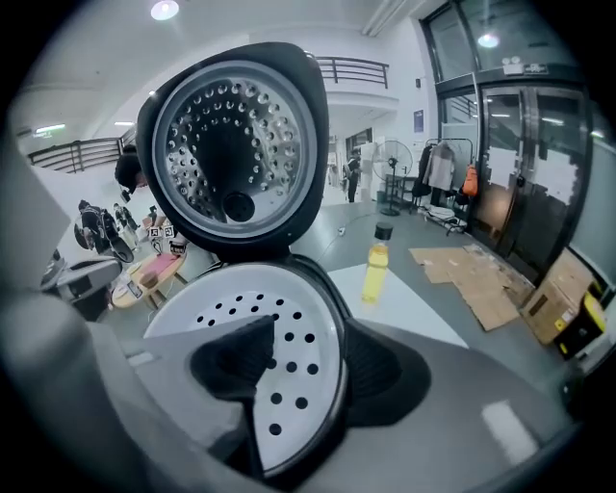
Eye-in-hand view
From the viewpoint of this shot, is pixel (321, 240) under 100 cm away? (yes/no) no
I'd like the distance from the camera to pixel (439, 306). 97.2 cm
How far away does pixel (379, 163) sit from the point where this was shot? 319.1 cm
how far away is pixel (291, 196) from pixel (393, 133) 435.0 cm
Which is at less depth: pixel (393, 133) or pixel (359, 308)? pixel (359, 308)
